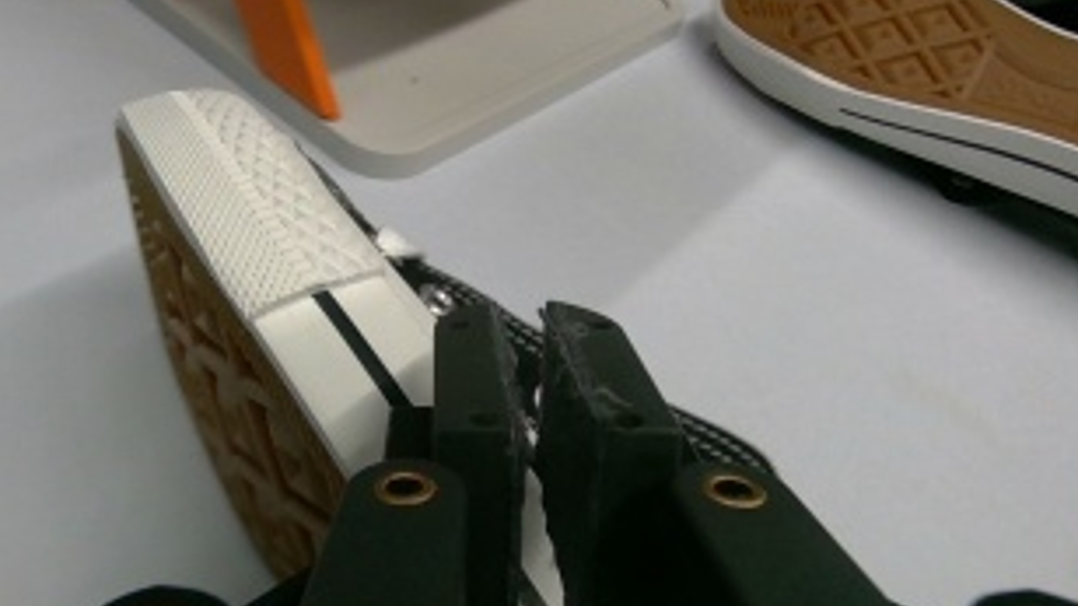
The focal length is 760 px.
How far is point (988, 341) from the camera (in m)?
0.29
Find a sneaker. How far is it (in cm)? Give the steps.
Location: (866, 33)
Opposite edges: (943, 164), (1004, 4)
Size in the image = √((1004 - 943)² + (164 - 4)²) = 171 px
Real size ≈ 7.7 cm
Distance = focal length × real size / size in the image = 760 × 7.7 / 171 = 34.2 cm
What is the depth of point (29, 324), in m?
0.21
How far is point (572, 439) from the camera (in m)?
0.09
